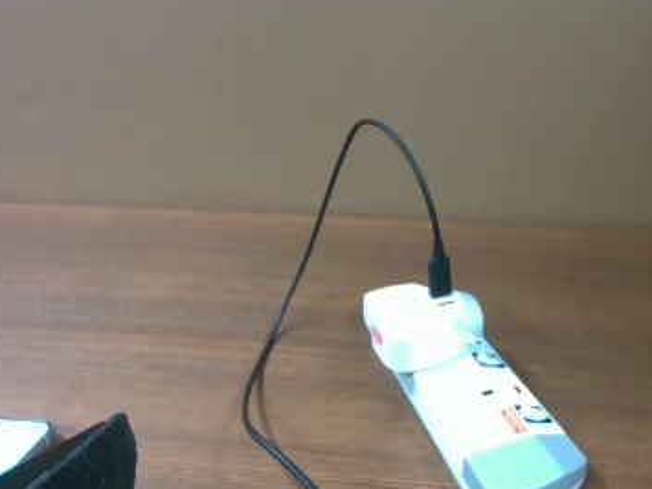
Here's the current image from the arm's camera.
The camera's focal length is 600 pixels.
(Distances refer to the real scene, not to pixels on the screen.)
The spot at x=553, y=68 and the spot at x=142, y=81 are 0.410 meters apart.
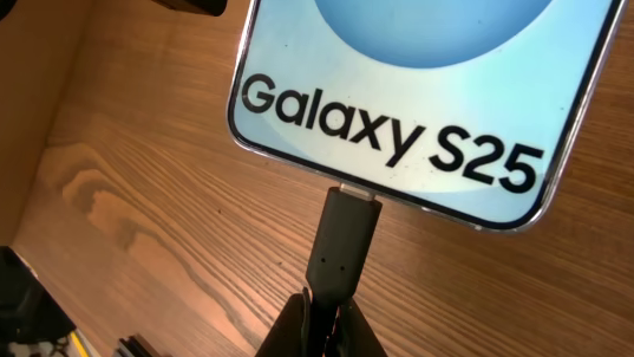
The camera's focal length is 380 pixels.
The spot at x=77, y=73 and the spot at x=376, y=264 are 0.643 meters apart.
